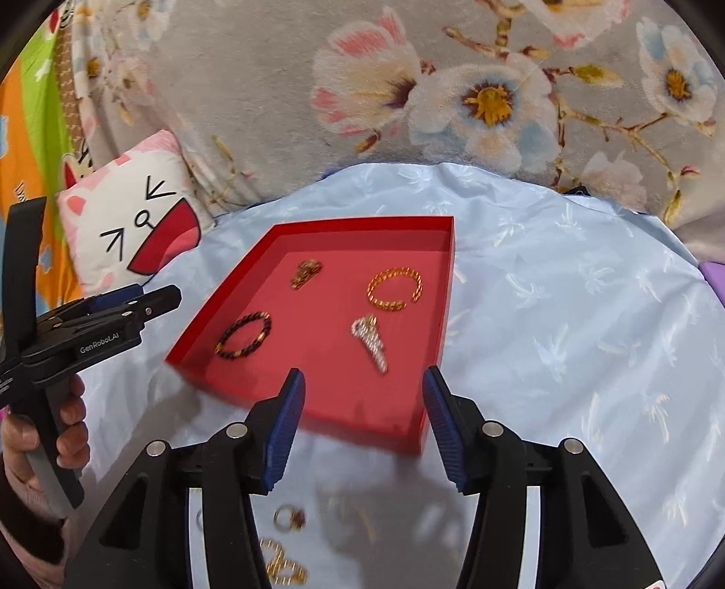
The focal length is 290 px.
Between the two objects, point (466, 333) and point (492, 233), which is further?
point (492, 233)

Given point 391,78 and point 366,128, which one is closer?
point 391,78

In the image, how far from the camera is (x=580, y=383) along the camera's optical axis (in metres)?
0.174

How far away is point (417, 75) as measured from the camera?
0.290 meters

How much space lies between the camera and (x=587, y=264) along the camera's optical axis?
9.53 inches

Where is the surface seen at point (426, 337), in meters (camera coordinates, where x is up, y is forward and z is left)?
(-0.038, 0.247, -0.056)

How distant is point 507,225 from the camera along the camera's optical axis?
0.987 feet

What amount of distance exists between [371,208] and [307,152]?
16.8cm

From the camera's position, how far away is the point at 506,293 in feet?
0.851

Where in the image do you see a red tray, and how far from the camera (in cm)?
(214, 331), 28.6 cm

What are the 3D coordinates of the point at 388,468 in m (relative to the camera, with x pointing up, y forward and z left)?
(-0.118, 0.169, -0.018)

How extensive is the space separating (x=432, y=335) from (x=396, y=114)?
12.27 inches

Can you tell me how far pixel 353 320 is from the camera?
11.05 inches

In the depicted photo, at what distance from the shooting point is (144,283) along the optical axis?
0.472 metres

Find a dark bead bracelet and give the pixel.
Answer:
[244, 335]

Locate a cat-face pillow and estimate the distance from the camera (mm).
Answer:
[145,225], 440 mm

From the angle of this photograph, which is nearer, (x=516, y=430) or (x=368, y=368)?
(x=516, y=430)

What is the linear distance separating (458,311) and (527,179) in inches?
10.46

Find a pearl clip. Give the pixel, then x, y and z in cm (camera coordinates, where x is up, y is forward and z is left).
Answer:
(372, 342), at (-4.1, 24.6, -0.9)

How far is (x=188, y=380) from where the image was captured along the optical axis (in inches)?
9.34

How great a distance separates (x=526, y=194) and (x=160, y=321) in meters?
0.561

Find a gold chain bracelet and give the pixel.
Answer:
(395, 288)

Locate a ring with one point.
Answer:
(289,519)
